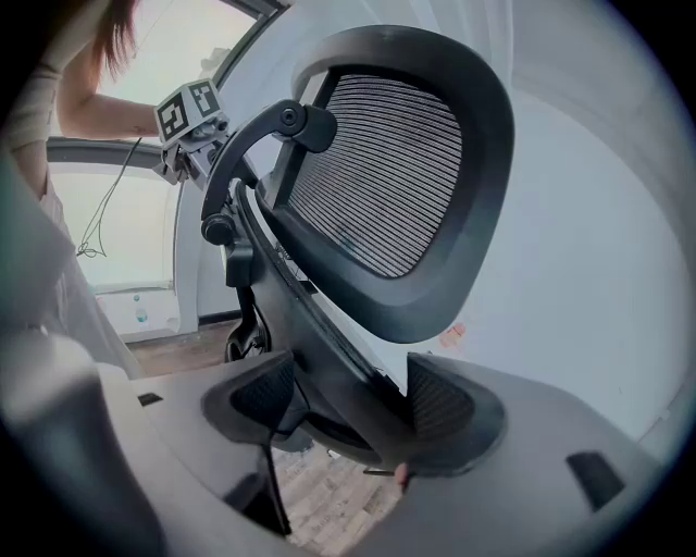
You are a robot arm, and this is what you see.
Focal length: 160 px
1. The point at <496, 274> or the point at <265, 364>: which one is nearer the camera?
The point at <265, 364>.
2. The point at <280, 200> closer than the point at <355, 292>?
No.
3. What is the depth value of the point at <283, 357>? Report lengths in cm.
7.5 cm.
4. In this photo, does the point at <201, 284> lie less than 200 cm from the point the shot was taken from?
Yes.
5. What distance separates the point at <496, 274> from the point at <265, 364>? Report lengths in cm.
98.5 cm.
6. What distance separates the point at <496, 237> from the camera? Report lengths in cm.
67.1 cm.
